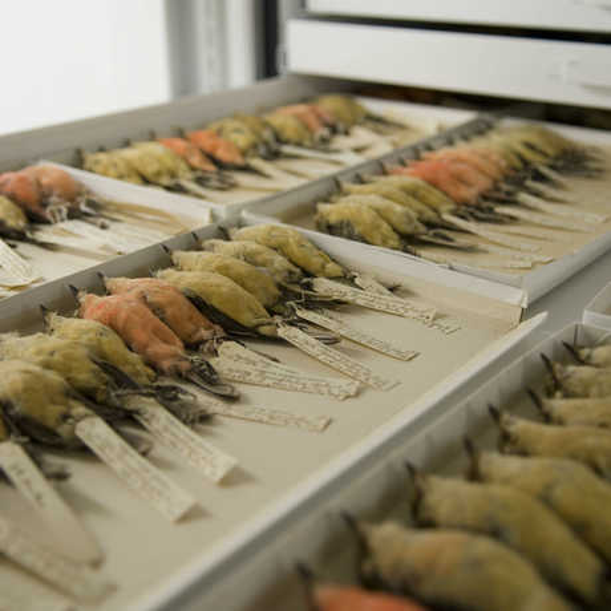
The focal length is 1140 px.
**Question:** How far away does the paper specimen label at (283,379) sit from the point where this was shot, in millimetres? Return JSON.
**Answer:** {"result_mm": 644}

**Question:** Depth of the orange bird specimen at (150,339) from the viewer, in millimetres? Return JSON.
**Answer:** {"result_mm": 659}

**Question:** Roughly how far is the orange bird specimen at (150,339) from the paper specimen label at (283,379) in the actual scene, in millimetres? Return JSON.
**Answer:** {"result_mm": 82}

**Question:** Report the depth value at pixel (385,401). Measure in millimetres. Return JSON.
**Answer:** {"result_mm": 633}

